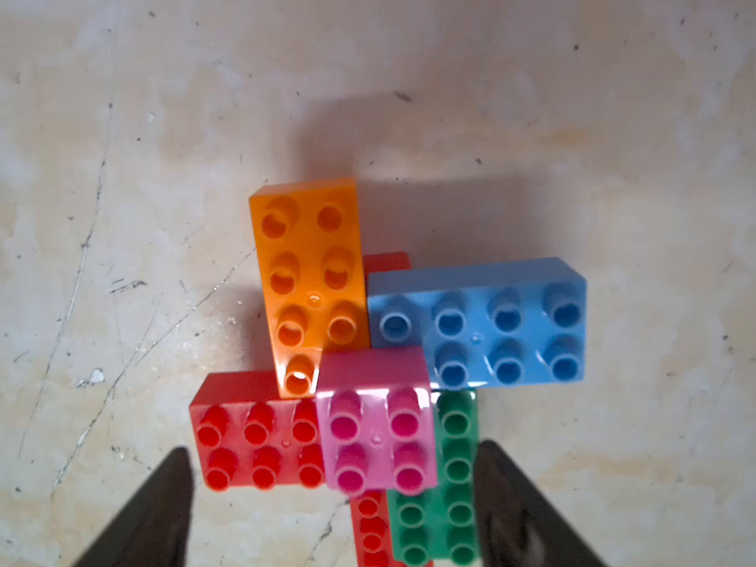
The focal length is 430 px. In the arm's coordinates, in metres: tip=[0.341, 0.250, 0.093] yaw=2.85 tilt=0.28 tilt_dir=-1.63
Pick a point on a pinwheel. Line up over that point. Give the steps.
Pinwheel: pixel (375, 427)
Where the gripper would land: (333, 420)
Gap right in the image ≈ 0.012 m
Gap up in the image ≈ -0.004 m
Image right, in the arm's axes = (cos(yaw), sin(yaw)) = (cos(2.85), sin(2.85)) = (-0.958, 0.287)
Image up, in the arm's axes = (-sin(yaw), cos(yaw)) = (-0.287, -0.958)
Move = gap right × image right + gap up × image up = 0.012 × (-0.958, 0.287) + (-0.004) × (-0.287, -0.958) = (-0.010, 0.007) m
Target = tip + move = (0.341, 0.250) + (-0.010, 0.007) = (0.331, 0.257) m
Length of the move = √((-0.010)² + 0.007²) = 0.012 m
Lined up before the move (within 0.02 m)? 0.012 < 0.02, so yes
